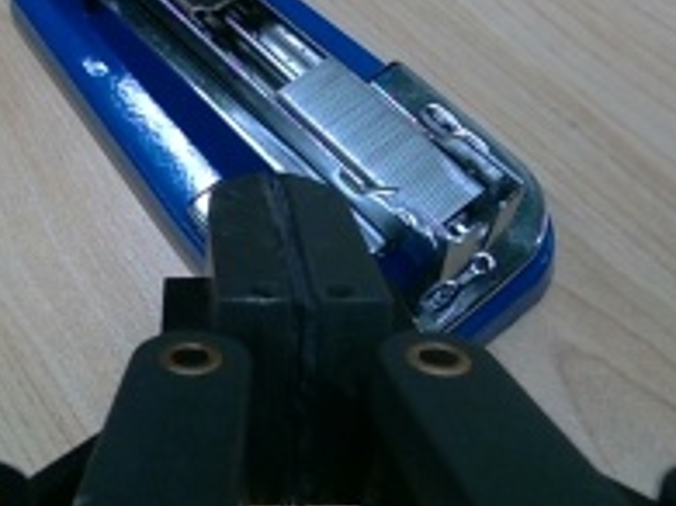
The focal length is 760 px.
How far off is pixel <379, 473> from whoever took this picture? Use inches. Tell me briefly.
Roughly 3.0 inches from the viewpoint.

Depth of pixel <237, 74> from the viewer? Use inches. Tell me briefly.
About 5.3 inches from the camera.

how far away is pixel <369, 445> from the camera in this shot
Use inches. Tell me briefly.
Looks like 3.1 inches.

Range to pixel <376, 254>? Use inches. Tell me briefly.
5.0 inches from the camera.

From this vantage point, how far off is pixel <480, 251>? Use inches. Tell me briefly.
Approximately 5.2 inches.

what is distance of pixel <195, 57> to the camera
Use inches. Tell me briefly.
The camera is 5.5 inches from pixel <195, 57>.

